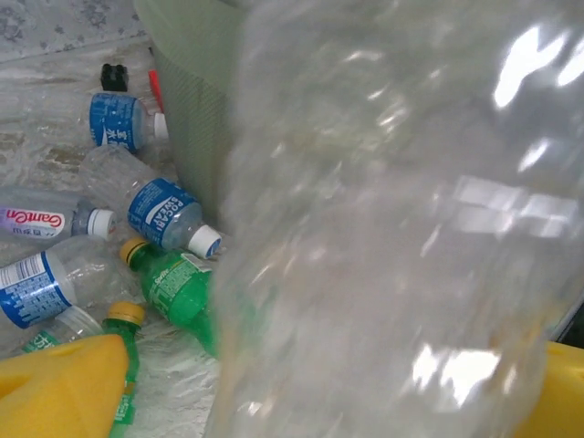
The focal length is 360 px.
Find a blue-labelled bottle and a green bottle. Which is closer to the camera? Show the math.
Blue-labelled bottle: at (159, 209), depth ≈ 35.2 cm
Green bottle: at (175, 278), depth ≈ 32.0 cm
Depths: 32.0 < 35.2
Closer to the camera: green bottle
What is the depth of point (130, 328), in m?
0.311
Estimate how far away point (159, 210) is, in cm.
35.2
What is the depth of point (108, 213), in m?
0.360
